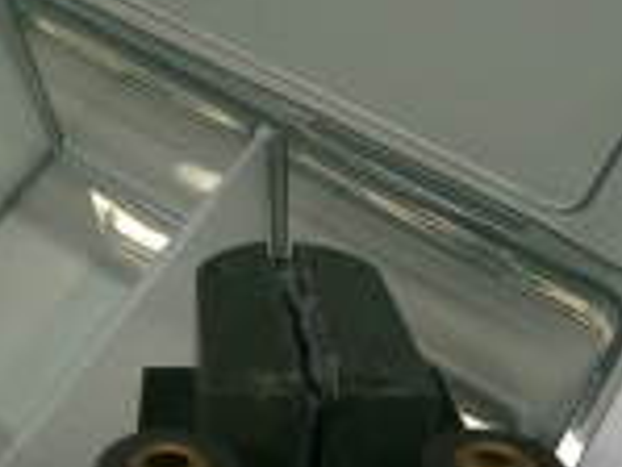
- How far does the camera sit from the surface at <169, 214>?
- Approximately 158 millimetres.
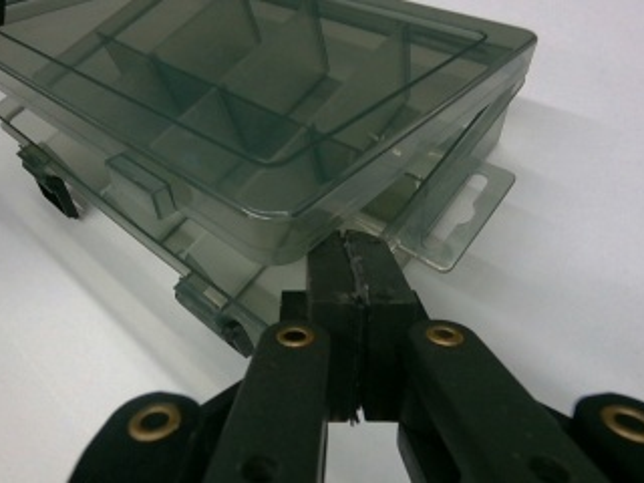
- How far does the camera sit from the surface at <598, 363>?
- Approximately 140 millimetres.
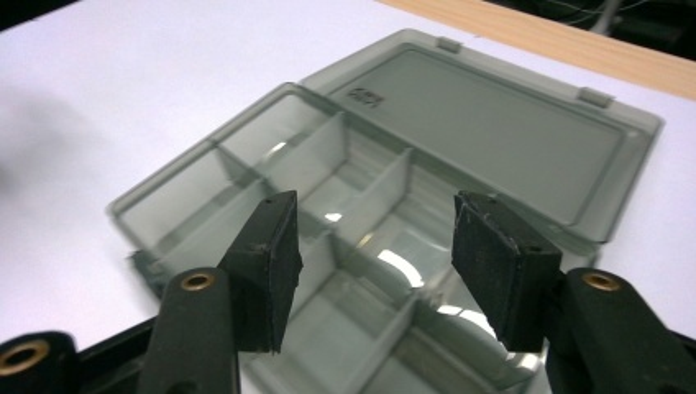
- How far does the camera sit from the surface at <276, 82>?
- Approximately 301 millimetres.
